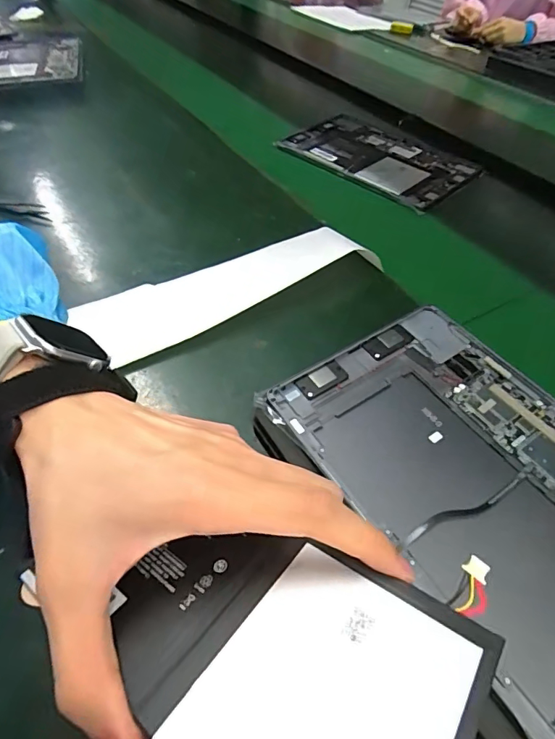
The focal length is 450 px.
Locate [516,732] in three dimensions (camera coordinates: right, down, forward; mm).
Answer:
(105, 158, 210)

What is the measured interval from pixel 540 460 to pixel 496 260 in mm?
299

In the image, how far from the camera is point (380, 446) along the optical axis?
296mm

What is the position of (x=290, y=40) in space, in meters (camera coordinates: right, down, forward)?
(0.037, -0.898, 1.142)

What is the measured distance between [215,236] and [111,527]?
36.9 centimetres

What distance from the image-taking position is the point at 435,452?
0.296 m

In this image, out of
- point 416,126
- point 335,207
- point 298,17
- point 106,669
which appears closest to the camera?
point 106,669

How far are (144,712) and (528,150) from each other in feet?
3.224

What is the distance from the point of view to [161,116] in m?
0.674

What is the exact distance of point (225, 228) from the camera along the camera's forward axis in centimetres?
49.3

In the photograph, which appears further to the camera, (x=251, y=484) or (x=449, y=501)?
(x=449, y=501)

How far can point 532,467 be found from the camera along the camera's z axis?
11.24 inches

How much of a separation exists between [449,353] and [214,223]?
301mm

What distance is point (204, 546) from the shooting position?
0.200 m

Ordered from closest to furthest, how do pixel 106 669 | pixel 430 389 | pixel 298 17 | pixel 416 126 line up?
pixel 106 669
pixel 430 389
pixel 416 126
pixel 298 17

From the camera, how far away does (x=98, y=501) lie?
0.573 ft

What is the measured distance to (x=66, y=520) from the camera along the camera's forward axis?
0.173 meters

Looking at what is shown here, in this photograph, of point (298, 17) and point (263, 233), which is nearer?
point (263, 233)

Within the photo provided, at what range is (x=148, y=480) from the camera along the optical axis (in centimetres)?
17.6

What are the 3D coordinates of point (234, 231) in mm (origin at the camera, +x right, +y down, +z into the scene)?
(-48, -156, 490)

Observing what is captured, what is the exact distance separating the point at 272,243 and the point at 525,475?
0.312 meters

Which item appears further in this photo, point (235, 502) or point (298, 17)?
point (298, 17)

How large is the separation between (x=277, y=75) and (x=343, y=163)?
540mm
